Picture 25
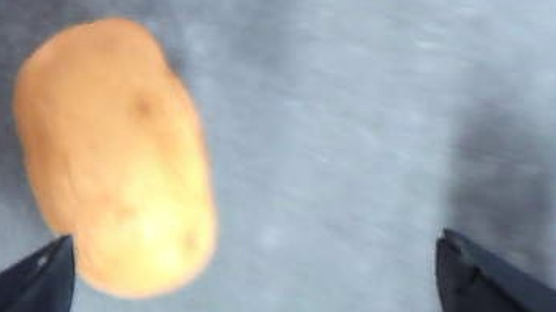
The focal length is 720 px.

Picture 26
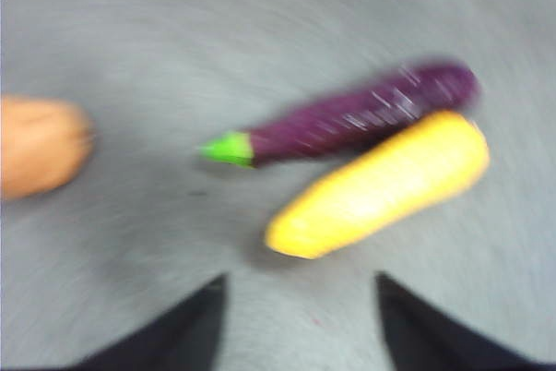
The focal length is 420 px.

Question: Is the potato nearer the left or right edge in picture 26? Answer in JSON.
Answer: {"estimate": "left"}

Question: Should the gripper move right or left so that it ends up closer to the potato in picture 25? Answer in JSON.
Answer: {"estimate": "left"}

